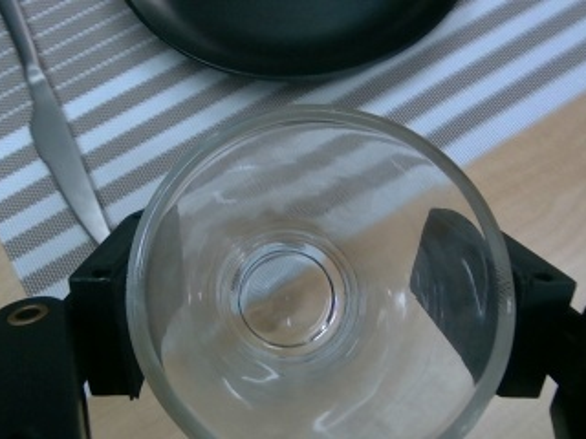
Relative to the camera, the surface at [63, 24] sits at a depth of 9.1 inches.
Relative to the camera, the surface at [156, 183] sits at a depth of 8.4 inches.
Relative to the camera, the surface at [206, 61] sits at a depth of 8.2 inches.
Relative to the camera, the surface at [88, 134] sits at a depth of 8.6 inches.
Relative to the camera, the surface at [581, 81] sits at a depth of 9.5 inches.
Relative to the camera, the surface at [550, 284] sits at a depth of 2.9 inches.
